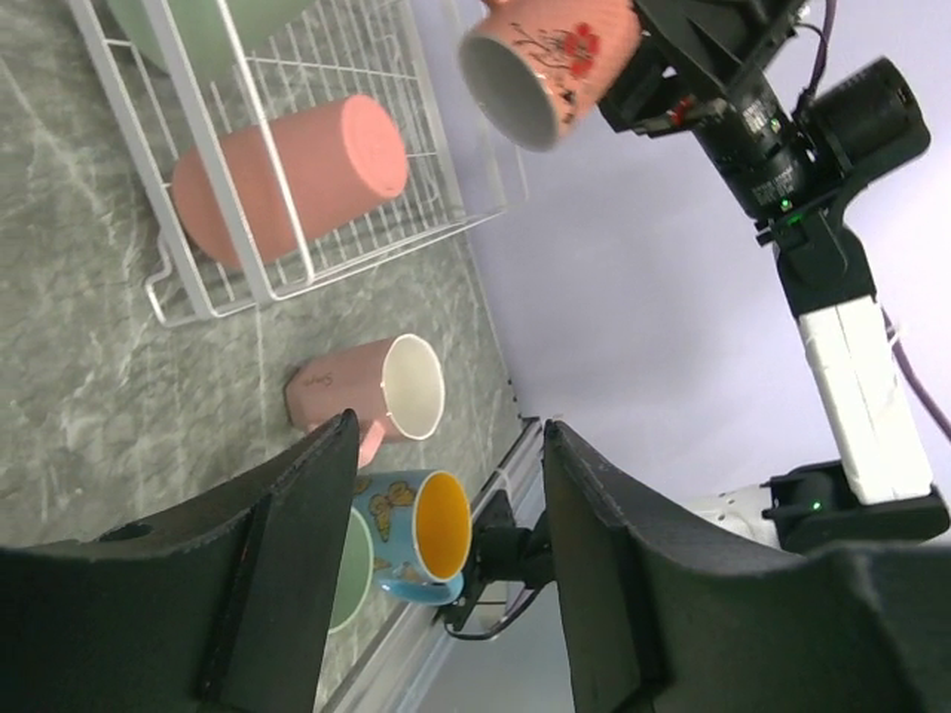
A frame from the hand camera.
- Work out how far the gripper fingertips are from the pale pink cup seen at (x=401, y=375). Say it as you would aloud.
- Three hundred forty millimetres
